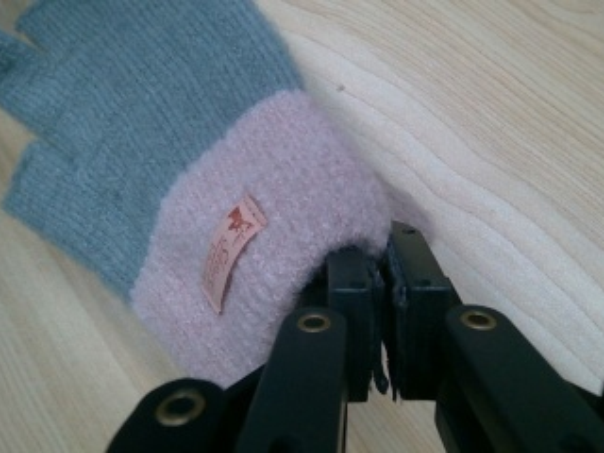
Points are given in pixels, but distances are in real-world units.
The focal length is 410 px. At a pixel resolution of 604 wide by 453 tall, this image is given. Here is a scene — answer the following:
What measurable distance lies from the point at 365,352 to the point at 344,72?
159 millimetres

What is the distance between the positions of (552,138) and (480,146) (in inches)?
1.27

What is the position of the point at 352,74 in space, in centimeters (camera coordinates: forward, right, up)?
(20.0, 2.5, 7.5)

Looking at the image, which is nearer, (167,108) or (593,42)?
(167,108)

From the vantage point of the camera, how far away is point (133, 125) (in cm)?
15.7

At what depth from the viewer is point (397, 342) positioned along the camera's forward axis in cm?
7.7

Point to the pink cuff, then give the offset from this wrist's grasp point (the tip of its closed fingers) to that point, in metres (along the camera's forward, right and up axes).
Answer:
(265, 218), offset (-0.008, -0.027, 0.009)

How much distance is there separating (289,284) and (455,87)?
146 mm

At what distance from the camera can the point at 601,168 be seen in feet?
0.550

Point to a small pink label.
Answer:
[233,250]

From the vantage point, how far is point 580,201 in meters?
0.165

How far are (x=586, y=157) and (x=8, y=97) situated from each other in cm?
23.1

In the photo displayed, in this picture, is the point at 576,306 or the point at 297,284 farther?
the point at 576,306

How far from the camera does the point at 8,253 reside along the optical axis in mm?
194

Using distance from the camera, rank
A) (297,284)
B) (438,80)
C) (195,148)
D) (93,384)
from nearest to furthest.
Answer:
(297,284)
(195,148)
(93,384)
(438,80)

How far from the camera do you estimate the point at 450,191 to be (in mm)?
174

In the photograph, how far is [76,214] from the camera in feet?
0.531

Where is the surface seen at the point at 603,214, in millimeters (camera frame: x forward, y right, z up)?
(162, 126, 5)

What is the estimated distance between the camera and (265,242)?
99mm
